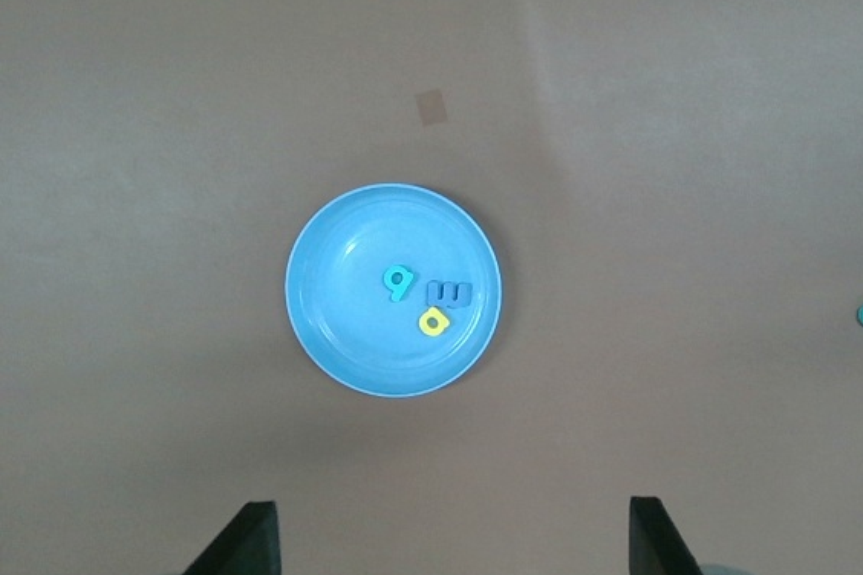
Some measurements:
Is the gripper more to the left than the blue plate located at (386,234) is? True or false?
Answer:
false
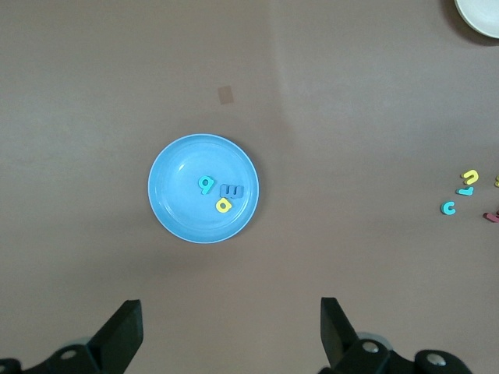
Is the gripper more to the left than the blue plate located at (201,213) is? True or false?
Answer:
false
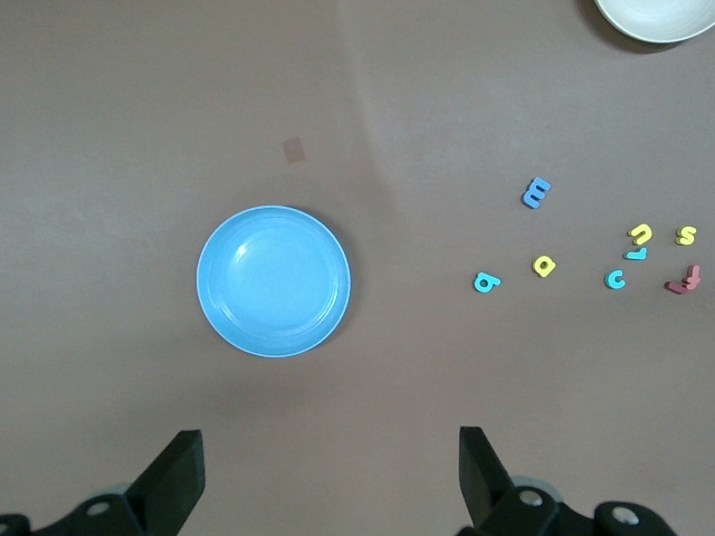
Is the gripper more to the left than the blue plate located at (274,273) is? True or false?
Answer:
false
